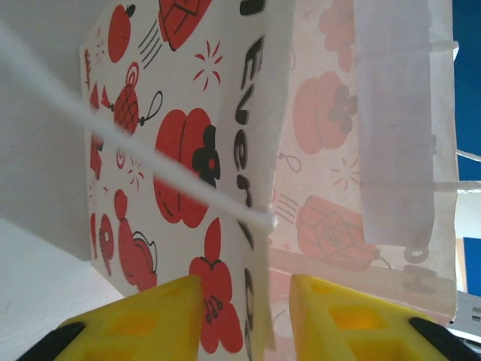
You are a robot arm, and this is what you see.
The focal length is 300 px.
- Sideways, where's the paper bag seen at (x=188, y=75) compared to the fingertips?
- left by 0.023 metres
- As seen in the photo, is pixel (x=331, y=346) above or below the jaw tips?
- below
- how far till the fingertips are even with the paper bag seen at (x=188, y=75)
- 0.056 metres
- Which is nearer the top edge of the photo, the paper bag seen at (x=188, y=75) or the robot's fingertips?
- the paper bag seen at (x=188, y=75)
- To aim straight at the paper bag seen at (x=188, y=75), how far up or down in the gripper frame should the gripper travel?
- up by 0.058 metres
